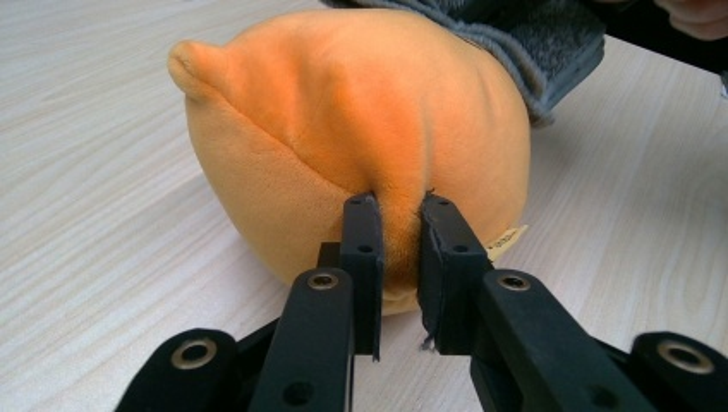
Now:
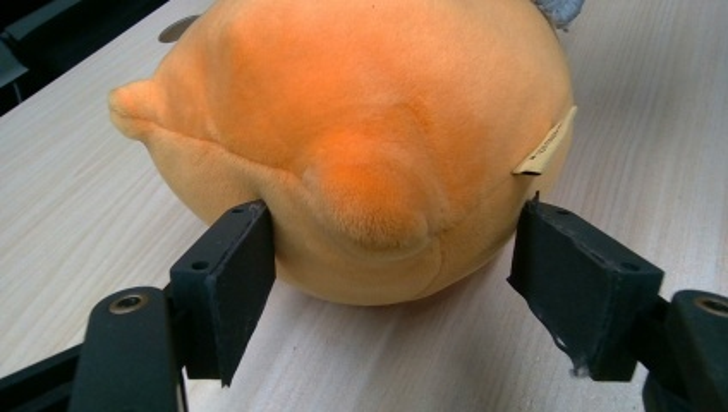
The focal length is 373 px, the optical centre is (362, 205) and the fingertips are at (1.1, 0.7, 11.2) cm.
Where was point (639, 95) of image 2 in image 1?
[557, 195]
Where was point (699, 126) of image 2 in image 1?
[589, 232]
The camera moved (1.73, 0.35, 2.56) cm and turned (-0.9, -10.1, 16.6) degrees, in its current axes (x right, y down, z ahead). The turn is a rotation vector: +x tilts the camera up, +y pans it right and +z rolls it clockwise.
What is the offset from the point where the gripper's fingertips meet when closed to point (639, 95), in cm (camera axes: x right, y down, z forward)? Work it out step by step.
Same point in image 1: (557, 195)
Lens distortion: small
Corrected for the turn = (557, 195) rotated by (0.9, 10.1, -16.6) degrees = (636, 116)
Shift in y = 116 − 95 = 21 px
Pixels from centre = 116 − 205 = -89 px
Depth = (focal length × move down − pixels from centre × move ahead) ÷ shift = (373 × 0.35 − (-89) × 2.56) ÷ 21 = (130.55 − (-227.84)) ÷ 21 = 358.39 ÷ 21 = 17.1 cm
Right of the camera ≈ 12.9 cm
Down from the camera ≈ -5.1 cm
Offset = (right, down, depth) − fingertips = (12.9, -5.1, 17.1) − (1.1, 0.7, 11.2) = (11.8, -5.8, 5.9) cm
Would closing now pinch that exact spot? no
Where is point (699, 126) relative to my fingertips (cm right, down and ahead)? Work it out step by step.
Same point in image 1: (589, 232)
Lens distortion: small
Corrected for the turn = (589, 232) rotated by (0.9, 10.1, -16.6) degrees = (687, 144)
Shift in y = 144 − 126 = 18 px
Pixels from centre = 144 − 205 = -61 px
Depth = (focal length × move down − pixels from centre × move ahead) ÷ shift = (373 × 0.35 − (-61) × 2.56) ÷ 18 = (130.55 − (-156.16)) ÷ 18 = 286.71 ÷ 18 = 15.9 cm
Right of the camera = (x − centre x) × depth ÷ focal length = (699 − 362) × 15.9 ÷ 373 = 14.4 cm
Down from the camera = (y − centre y) × depth ÷ focal length = (126 − 205) × 15.9 ÷ 373 = -3.4 cm
Offset = (right, down, depth) − fingertips = (14.4, -3.4, 15.9) − (1.1, 0.7, 11.2) = (13.3, -4.1, 4.7) cm
Would closing now pinch that exact spot? no
